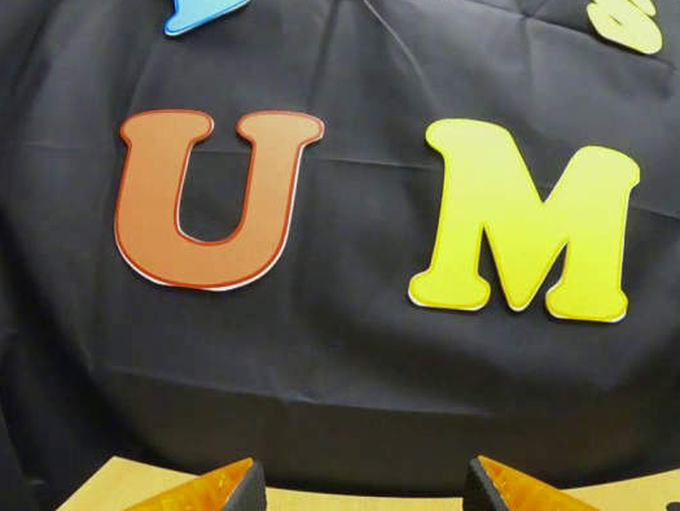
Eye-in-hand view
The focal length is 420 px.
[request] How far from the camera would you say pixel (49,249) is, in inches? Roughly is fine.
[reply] 21 inches.
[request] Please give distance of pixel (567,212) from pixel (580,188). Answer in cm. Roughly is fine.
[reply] 5 centimeters.
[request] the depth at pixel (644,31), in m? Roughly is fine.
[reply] 0.56 meters.
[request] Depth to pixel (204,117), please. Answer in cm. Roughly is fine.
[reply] 59 centimeters.
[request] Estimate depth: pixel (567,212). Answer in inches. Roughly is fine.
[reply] 21 inches.
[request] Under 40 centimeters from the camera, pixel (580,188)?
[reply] No.
